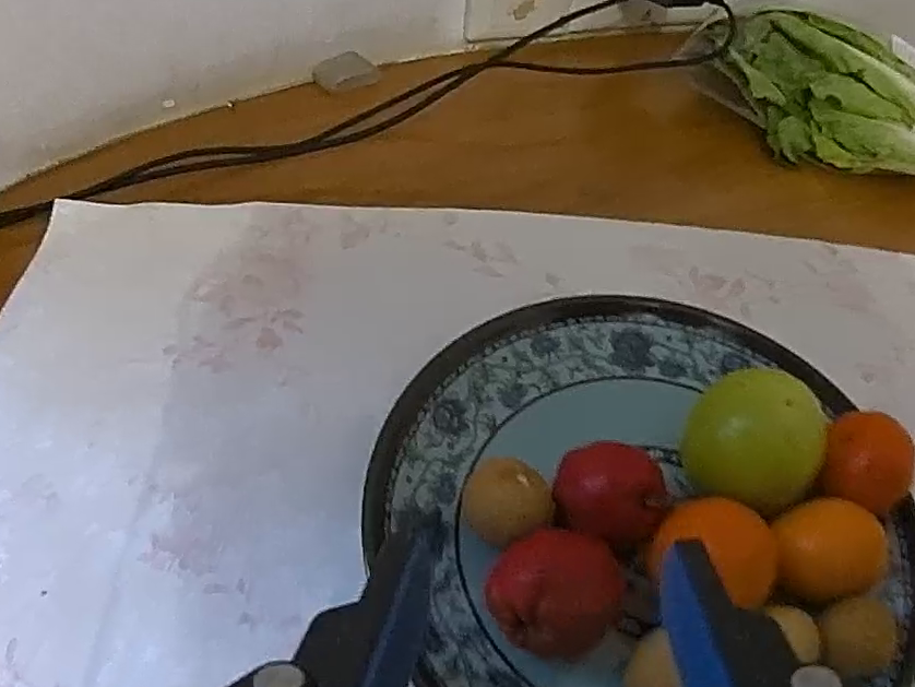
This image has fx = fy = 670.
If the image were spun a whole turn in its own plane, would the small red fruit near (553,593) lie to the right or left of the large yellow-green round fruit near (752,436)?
left
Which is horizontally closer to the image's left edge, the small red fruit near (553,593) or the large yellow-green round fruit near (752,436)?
the small red fruit
